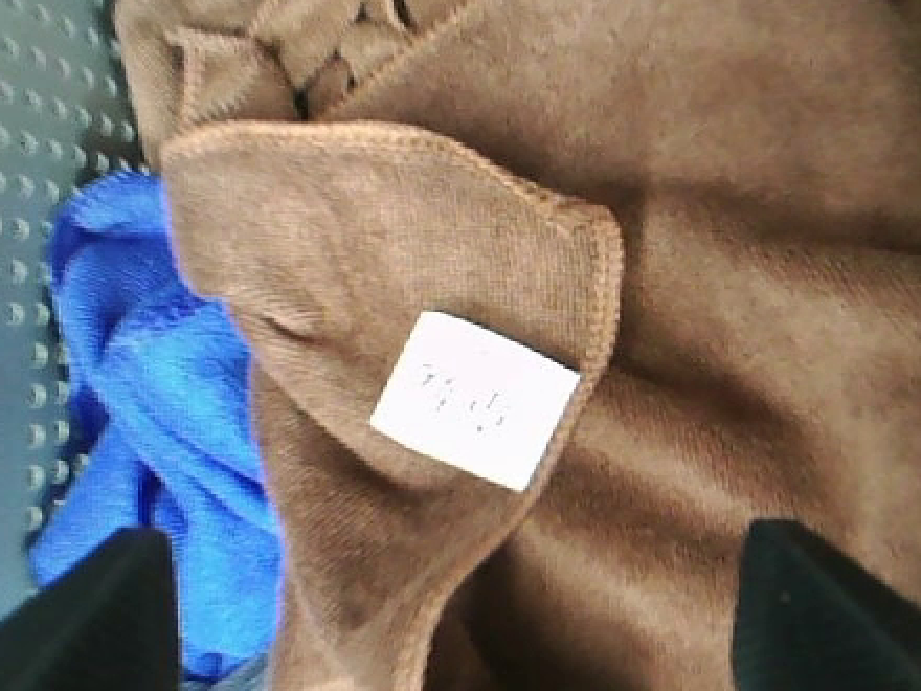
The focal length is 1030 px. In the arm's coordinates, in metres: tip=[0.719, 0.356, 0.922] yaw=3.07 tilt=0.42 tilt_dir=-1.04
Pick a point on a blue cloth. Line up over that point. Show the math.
Blue cloth: at (155, 352)
Spot straight below the gripper: (537, 491)
Error right in the image ~ -0.090 m
Error up in the image ~ 0.023 m
Image right, in the arm's axes = (cos(yaw), sin(yaw)) = (cos(3.07), sin(3.07)) = (-0.997, 0.072)
Image up, in the arm's axes = (-sin(yaw), cos(yaw)) = (-0.072, -0.997)
Move = error right * image right + error up * image up = -0.090 * (-0.997, 0.072) + 0.023 * (-0.072, -0.997) = (0.088, -0.029) m
Target = tip + move = (0.719, 0.356) + (0.088, -0.029) = (0.807, 0.327) m
Length of the move = sqrt(0.088**2 + (-0.029)**2) = 0.093 m
Lined up to begin with (within 0.02 m)? 0.093 >= 0.02, so no
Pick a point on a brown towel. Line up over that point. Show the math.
Brown towel: at (742, 141)
Spot straight below the gripper: (537, 491)
Error right in the image ~ 0.036 m
Error up in the image ~ 0.069 m
Image right, in the arm's axes = (cos(yaw), sin(yaw)) = (cos(3.07), sin(3.07)) = (-0.997, 0.072)
Image up, in the arm's axes = (-sin(yaw), cos(yaw)) = (-0.072, -0.997)
Move = error right * image right + error up * image up = 0.036 * (-0.997, 0.072) + 0.069 * (-0.072, -0.997) = (-0.041, -0.066) m
Target = tip + move = (0.719, 0.356) + (-0.041, -0.066) = (0.678, 0.290) m
Length of the move = sqrt((-0.041)**2 + (-0.066)**2) = 0.078 m
Lined up to begin with (within 0.02 m)? 0.078 >= 0.02, so no
